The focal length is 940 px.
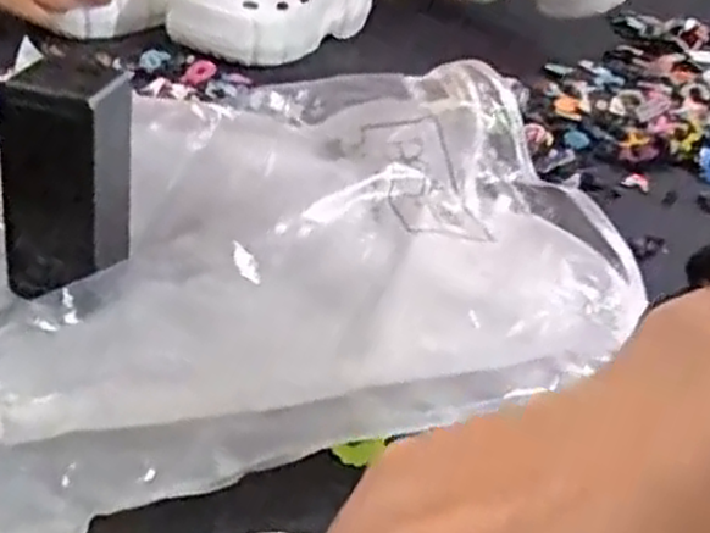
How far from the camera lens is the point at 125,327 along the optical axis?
47.4 cm

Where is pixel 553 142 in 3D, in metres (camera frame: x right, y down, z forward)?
(0.163, -0.102, 0.775)

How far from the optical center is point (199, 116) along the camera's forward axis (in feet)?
2.020

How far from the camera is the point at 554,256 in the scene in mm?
511

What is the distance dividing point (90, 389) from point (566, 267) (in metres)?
0.247

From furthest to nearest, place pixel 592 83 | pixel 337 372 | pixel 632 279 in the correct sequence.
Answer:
pixel 592 83, pixel 632 279, pixel 337 372

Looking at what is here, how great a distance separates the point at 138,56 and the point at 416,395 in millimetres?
491

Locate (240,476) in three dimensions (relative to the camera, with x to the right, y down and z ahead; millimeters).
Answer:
(-50, 91, 415)

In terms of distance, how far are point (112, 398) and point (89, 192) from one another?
0.112 metres

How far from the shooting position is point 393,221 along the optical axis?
0.538 m

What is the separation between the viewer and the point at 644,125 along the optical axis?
821 mm

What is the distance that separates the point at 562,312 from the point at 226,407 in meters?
0.171

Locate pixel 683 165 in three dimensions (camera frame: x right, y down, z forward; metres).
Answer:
(0.271, -0.084, 0.780)

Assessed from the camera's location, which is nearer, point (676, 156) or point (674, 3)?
point (676, 156)

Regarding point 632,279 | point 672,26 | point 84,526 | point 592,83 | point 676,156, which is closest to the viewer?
point 84,526

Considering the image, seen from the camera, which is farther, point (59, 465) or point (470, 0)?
point (470, 0)

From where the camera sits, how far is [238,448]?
42.3 cm

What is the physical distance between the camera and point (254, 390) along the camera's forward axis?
446 millimetres

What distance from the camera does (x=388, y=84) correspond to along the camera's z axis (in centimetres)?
62.4

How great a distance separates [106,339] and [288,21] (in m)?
0.471

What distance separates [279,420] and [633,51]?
2.405 feet

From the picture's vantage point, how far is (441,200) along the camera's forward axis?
568 mm
